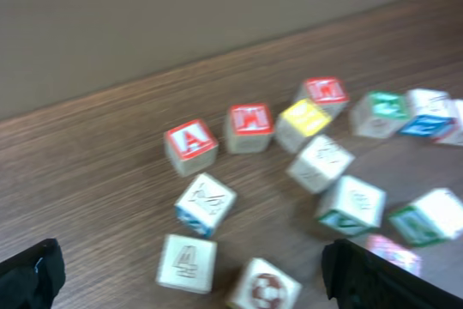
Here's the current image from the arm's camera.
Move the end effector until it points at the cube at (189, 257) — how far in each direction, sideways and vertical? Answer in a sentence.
Aiming the tool tip at the cube at (189, 257) without moving forward requires 0.5 cm to the left and 6.1 cm down.
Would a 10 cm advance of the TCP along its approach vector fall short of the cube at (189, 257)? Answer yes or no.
No.
